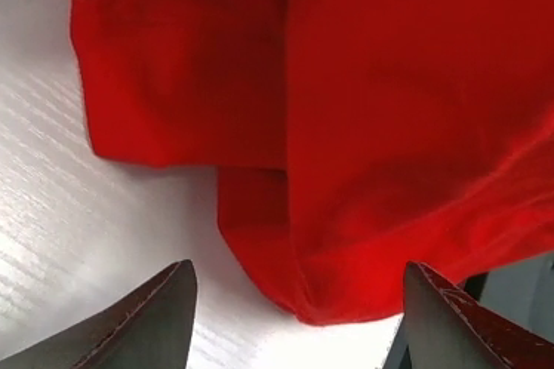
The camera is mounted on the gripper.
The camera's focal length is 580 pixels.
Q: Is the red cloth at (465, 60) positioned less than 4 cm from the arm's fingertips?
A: No.
